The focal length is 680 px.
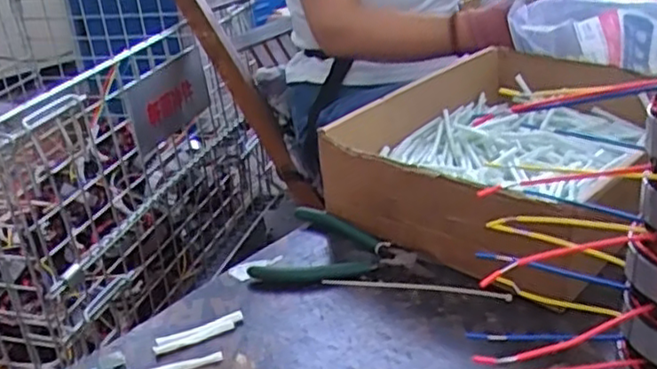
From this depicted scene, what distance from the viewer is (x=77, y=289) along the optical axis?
3.382 feet

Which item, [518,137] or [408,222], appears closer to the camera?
[408,222]

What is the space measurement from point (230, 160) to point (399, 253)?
3.056ft

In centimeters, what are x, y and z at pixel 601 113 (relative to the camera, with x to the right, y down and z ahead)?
(29.8, -7.8, 74.7)

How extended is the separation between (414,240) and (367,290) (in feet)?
0.21

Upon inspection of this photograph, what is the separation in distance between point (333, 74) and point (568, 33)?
41.8 cm

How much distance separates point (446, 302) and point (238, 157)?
1014 millimetres

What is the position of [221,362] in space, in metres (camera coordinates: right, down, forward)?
(-0.075, 0.125, 0.477)

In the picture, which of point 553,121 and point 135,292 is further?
point 135,292

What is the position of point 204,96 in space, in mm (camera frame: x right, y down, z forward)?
(-241, -172, 1323)

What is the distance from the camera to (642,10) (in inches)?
27.97

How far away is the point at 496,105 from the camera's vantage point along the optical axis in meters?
0.77

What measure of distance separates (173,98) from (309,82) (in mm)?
242

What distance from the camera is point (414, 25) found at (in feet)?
3.69

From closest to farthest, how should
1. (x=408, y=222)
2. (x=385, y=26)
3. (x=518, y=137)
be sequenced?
(x=408, y=222), (x=518, y=137), (x=385, y=26)

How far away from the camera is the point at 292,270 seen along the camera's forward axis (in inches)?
22.29

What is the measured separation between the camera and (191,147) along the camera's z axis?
135.3cm

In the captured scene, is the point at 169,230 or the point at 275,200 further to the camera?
the point at 275,200

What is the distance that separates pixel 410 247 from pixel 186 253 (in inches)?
31.28

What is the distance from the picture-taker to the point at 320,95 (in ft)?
3.67

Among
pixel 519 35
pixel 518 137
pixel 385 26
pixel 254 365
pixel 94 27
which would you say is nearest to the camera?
pixel 254 365

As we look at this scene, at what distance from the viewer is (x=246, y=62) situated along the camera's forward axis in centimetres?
133.0

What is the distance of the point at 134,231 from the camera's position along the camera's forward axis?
1.10 metres
